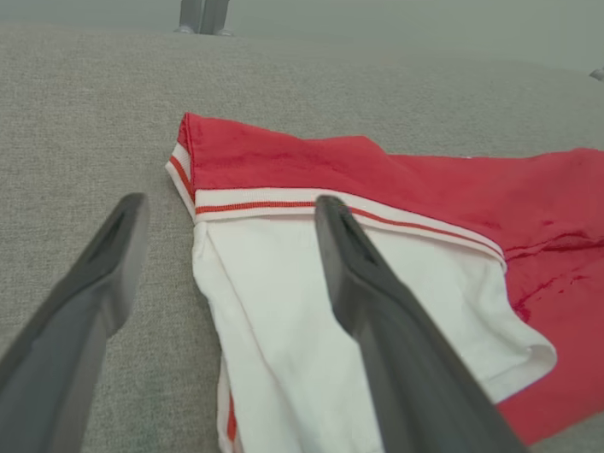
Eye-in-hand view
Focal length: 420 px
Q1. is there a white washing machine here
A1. no

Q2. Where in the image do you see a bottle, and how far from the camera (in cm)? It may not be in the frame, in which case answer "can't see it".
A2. can't see it

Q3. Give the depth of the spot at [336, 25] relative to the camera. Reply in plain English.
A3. Roughly 73.8 centimeters from the viewpoint.

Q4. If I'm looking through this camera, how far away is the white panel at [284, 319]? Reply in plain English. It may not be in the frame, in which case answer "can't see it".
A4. 17.6 centimeters from the camera.

